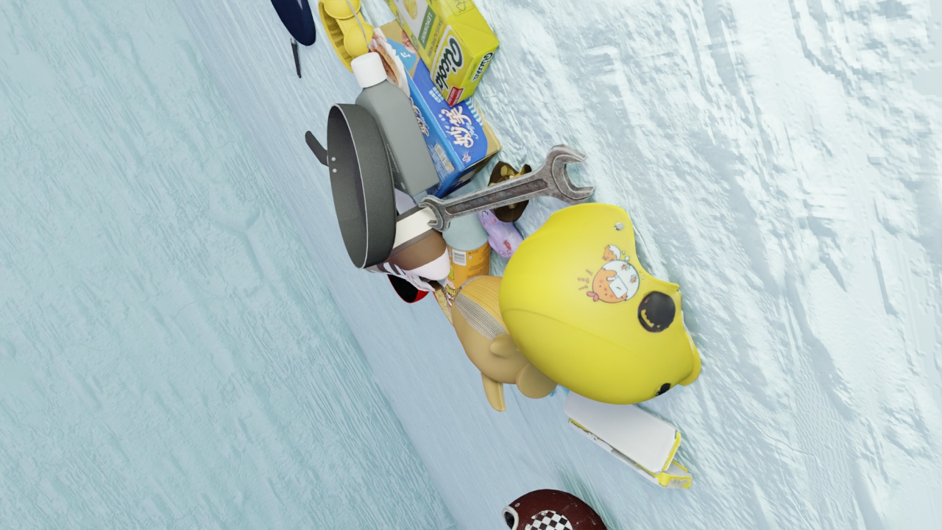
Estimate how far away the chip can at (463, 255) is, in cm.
107.1
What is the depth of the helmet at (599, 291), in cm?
73.0
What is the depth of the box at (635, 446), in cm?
91.0
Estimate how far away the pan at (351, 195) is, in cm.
89.9
